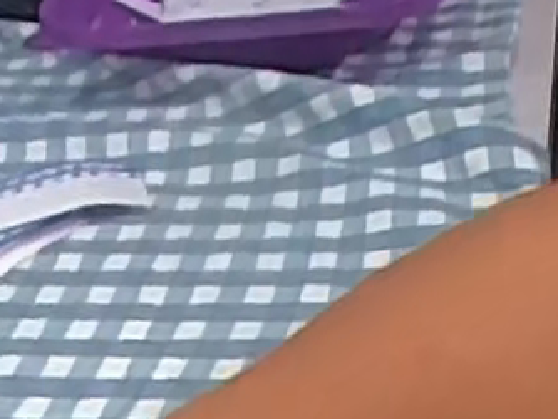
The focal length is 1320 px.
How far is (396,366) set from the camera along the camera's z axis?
0.26 meters

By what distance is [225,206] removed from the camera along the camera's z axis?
19.09 inches

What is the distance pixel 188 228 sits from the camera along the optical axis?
0.48 meters

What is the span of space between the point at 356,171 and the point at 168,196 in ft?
0.24

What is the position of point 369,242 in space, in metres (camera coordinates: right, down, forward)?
(0.030, 0.011, 0.447)

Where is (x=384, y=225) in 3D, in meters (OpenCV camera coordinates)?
(0.036, 0.005, 0.450)

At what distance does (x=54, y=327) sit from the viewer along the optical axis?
0.43 metres

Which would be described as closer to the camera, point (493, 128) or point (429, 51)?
point (493, 128)

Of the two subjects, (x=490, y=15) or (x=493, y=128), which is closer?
(x=493, y=128)

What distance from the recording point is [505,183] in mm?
463

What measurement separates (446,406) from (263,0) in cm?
37.2

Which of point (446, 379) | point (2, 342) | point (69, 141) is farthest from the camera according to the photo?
point (69, 141)

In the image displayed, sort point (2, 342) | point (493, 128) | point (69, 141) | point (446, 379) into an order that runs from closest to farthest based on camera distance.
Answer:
1. point (446, 379)
2. point (2, 342)
3. point (493, 128)
4. point (69, 141)

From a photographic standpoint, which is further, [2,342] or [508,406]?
[2,342]

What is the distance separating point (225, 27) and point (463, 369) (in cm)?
27.4

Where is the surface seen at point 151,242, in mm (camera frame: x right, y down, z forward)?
(-45, 12, 470)

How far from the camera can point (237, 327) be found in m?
0.42

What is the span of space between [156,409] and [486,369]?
0.486 feet

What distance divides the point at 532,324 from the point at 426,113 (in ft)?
0.68

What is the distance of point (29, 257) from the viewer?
0.47 meters

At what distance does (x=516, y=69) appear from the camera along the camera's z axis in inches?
20.95

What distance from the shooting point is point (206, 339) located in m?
0.42

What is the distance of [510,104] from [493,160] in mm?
45
